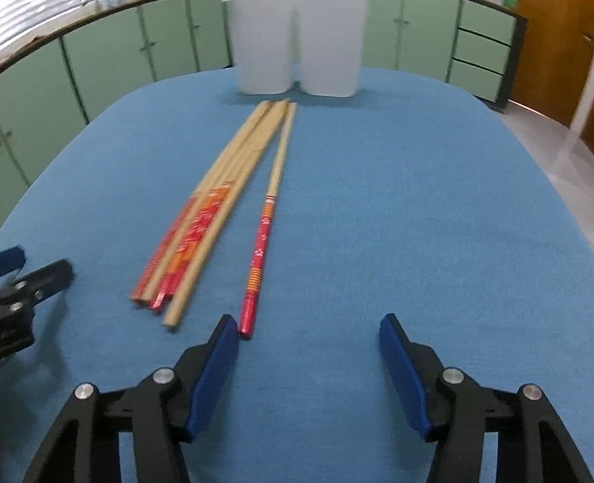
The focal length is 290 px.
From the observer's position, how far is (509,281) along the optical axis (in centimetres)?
13.2

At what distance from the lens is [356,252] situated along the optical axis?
151 millimetres

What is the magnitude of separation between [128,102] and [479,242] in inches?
18.83

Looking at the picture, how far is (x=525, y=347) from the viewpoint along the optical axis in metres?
0.106

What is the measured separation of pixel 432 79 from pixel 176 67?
5.562 feet

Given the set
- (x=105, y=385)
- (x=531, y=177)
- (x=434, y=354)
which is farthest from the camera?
(x=531, y=177)

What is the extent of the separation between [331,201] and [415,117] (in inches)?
6.48

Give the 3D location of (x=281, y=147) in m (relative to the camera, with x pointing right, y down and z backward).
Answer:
(-0.012, -0.073, -0.214)

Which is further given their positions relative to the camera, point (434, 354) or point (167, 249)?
point (167, 249)

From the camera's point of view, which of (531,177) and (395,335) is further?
(531,177)

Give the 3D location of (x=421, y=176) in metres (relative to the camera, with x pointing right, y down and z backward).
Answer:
(0.091, -0.048, -0.193)

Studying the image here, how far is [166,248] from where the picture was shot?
155 millimetres

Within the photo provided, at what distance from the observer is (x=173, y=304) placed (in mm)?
129

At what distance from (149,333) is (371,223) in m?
0.135

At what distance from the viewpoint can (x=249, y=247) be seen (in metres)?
0.157

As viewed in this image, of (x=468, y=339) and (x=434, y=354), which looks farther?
(x=468, y=339)

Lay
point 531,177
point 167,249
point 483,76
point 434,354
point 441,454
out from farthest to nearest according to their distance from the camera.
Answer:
point 483,76, point 531,177, point 167,249, point 434,354, point 441,454

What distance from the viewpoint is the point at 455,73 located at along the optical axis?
57.64 inches

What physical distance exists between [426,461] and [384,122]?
265mm

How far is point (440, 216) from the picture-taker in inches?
6.55

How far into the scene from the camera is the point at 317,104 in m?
0.276

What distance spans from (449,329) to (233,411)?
104 millimetres

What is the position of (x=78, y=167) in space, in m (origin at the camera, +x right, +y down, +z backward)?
(-0.240, -0.082, -0.240)
